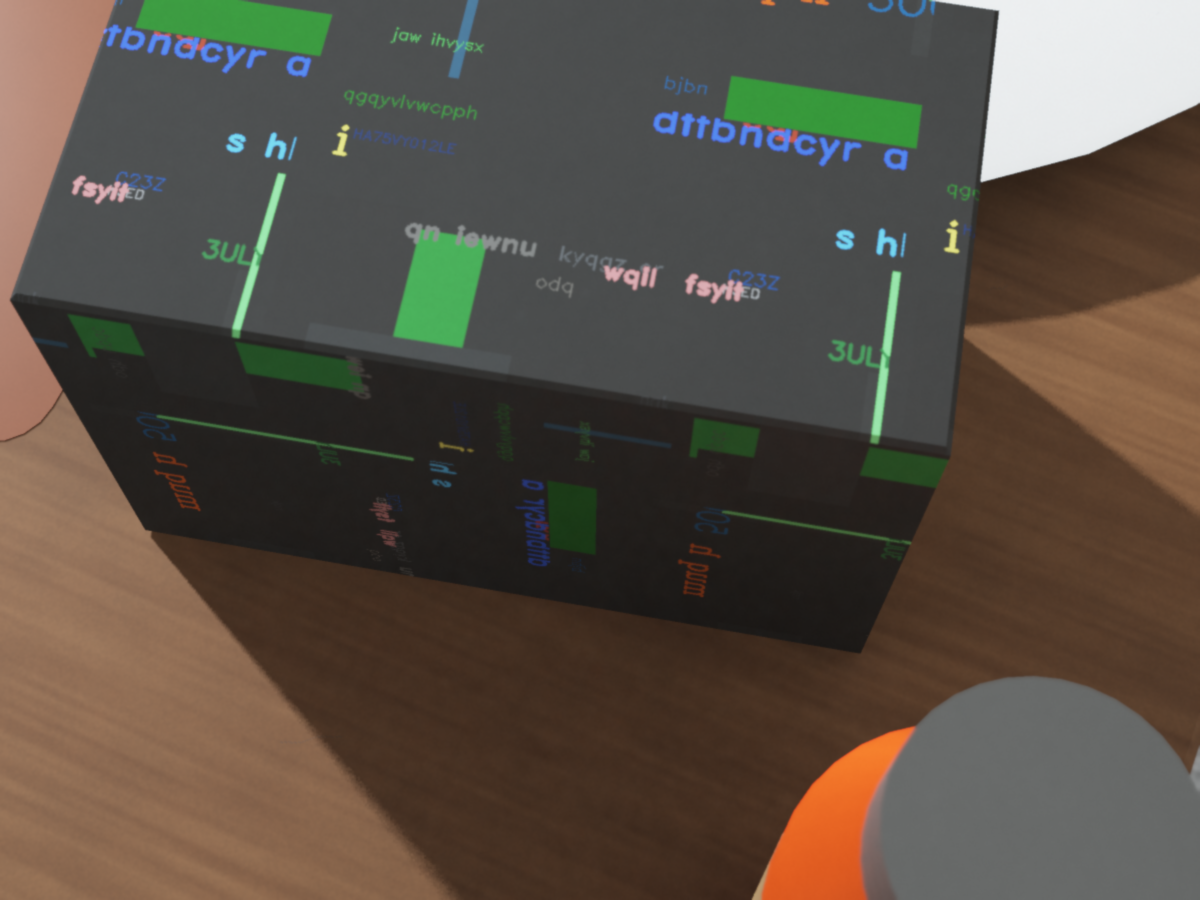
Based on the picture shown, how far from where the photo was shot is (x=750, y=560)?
0.905ft

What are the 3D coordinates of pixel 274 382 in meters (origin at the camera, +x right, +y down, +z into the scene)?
(-0.044, -0.009, 0.248)

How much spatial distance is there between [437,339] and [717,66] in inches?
2.23

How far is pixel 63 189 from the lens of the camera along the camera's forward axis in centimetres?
24.5

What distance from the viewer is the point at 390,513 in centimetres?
28.5

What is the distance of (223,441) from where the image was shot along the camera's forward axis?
0.270 meters

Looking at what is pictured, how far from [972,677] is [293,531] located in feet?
0.377

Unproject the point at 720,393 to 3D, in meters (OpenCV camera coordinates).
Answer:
(0.015, -0.007, 0.233)

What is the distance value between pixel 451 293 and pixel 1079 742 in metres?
0.105

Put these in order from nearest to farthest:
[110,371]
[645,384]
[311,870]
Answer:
[645,384] → [110,371] → [311,870]

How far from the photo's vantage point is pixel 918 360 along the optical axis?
0.236 meters

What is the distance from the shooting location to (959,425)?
0.324m

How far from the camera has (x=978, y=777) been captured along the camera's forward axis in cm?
16.8

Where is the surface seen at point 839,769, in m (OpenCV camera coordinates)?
(0.027, 0.036, 0.204)

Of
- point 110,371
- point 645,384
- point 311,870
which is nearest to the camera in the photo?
point 645,384

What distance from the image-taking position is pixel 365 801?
0.295 meters

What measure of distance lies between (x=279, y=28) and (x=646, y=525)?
88 millimetres

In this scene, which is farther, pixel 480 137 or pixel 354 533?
pixel 354 533

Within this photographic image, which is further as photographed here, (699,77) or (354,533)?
(354,533)

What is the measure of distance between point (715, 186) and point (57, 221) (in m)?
0.087

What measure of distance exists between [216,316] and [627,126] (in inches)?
2.40

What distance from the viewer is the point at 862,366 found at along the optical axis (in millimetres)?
235
